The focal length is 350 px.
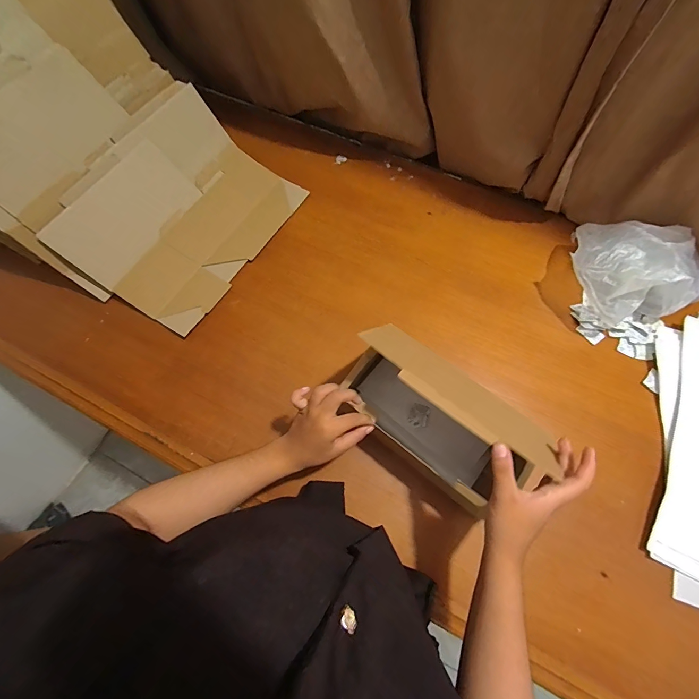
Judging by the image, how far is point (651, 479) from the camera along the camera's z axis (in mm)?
527

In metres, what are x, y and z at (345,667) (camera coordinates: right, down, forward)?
(-0.002, 0.188, 0.208)

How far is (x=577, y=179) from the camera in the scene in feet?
2.081

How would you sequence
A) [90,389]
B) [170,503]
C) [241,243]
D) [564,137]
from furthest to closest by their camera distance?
[241,243]
[90,389]
[564,137]
[170,503]

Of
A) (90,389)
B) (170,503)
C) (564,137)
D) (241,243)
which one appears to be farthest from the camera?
(241,243)

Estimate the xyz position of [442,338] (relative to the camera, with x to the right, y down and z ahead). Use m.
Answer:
(0.173, -0.020, 0.657)

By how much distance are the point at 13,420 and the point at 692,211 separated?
162.0 cm

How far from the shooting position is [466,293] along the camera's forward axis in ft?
2.220

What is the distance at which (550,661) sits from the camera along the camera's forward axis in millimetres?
459

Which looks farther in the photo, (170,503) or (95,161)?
(95,161)

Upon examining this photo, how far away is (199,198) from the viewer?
730mm

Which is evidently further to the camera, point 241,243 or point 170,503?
point 241,243

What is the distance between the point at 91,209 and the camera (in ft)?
2.059

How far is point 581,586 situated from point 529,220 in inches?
25.68

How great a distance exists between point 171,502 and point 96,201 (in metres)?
0.559

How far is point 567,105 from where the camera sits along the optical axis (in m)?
0.527

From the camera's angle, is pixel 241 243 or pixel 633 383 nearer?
pixel 633 383

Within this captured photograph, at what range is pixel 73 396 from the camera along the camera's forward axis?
612mm

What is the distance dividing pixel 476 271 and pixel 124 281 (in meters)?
0.672

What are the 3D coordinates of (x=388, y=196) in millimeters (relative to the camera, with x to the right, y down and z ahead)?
(83, -327, 759)

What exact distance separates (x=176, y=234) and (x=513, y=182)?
67.8cm

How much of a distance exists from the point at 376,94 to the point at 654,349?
2.208ft

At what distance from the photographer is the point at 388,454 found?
0.611 meters
